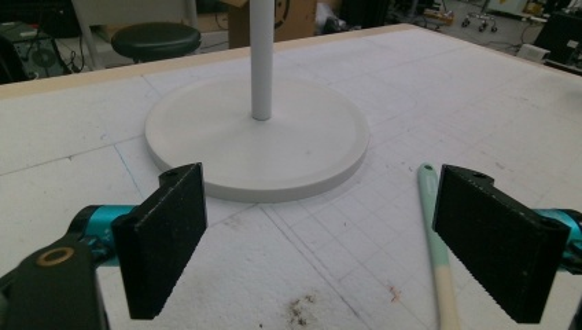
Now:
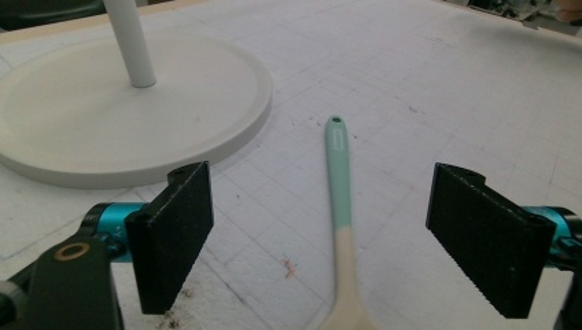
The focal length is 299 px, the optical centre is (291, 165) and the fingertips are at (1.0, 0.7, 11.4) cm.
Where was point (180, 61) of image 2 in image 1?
[289, 99]
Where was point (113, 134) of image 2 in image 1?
[242, 157]
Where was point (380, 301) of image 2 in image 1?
out of view
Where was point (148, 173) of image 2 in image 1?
[270, 194]
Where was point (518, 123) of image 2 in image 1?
out of view
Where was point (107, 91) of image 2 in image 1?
[234, 120]
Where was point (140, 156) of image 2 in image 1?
[265, 178]
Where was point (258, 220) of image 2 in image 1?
[364, 247]
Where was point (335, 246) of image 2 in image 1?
[435, 281]
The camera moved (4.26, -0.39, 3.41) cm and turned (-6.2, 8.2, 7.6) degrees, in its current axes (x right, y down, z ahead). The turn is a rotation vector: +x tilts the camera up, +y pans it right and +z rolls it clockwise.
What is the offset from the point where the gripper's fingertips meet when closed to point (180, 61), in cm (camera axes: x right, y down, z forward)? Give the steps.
Match in image 1: (289, 99)
Lens distortion: small
With the camera's turn undone = (289, 99) rotated by (6.2, -8.2, -7.6) degrees = (234, 67)
Disparity in x = 234 − 180 = 54 px
Pixels from centre = 234 − 291 = -57 px
Depth = (focal length × move right − pixels from centre × move ahead) / disparity = (299 × 4.26 − (-57) × 3.41) / 54 = (1273.74 − (-194.37)) / 54 = 1468.11 / 54 = 27.2 cm
Right of the camera = (x − centre x) × depth / focal length = (180 − 291) × 27.2 / 299 = -10.1 cm
Down from the camera = (y − centre y) × depth / focal length = (61 − 165) × 27.2 / 299 = -9.5 cm
From the fingertips = (right, down, depth) − fingertips = (-10.1, -9.5, 27.2) − (1.0, 0.7, 11.4) = (-11.1, -10.2, 15.8) cm
Between the fingers? no
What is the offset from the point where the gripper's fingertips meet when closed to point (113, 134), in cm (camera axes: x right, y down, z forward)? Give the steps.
Match in image 1: (242, 157)
Lens distortion: small
With the camera's turn undone = (242, 157) rotated by (6.2, -8.2, -7.6) degrees = (193, 133)
Disparity in x = 193 − 113 = 80 px
Pixels from centre = 193 − 291 = -98 px
Depth = (focal length × move right − pixels from centre × move ahead) / disparity = (299 × 4.26 − (-98) × 3.41) / 80 = (1273.74 − (-334.18)) / 80 = 1607.92 / 80 = 20.1 cm
Right of the camera = (x − centre x) × depth / focal length = (113 − 291) × 20.1 / 299 = -12.0 cm
Down from the camera = (y − centre y) × depth / focal length = (134 − 165) × 20.1 / 299 = -2.1 cm
From the fingertips = (right, down, depth) − fingertips = (-12.0, -2.1, 20.1) − (1.0, 0.7, 11.4) = (-13.0, -2.8, 8.7) cm
Between the fingers? no
